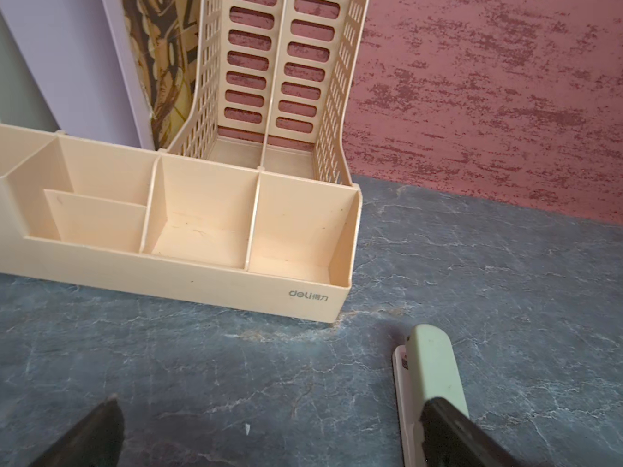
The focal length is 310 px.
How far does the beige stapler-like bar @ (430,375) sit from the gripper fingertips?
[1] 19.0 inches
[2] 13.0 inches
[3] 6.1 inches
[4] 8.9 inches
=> [3] 6.1 inches
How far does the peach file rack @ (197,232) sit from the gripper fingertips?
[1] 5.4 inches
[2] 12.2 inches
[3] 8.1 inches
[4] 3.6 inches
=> [3] 8.1 inches
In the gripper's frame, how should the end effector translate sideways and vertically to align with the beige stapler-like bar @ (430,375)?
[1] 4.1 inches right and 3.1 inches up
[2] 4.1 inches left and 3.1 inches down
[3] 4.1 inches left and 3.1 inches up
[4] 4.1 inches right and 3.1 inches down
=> [4] 4.1 inches right and 3.1 inches down
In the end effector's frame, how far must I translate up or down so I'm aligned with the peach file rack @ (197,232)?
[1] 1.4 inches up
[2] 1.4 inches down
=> [2] 1.4 inches down
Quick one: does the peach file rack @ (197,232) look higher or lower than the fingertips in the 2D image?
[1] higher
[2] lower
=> [1] higher
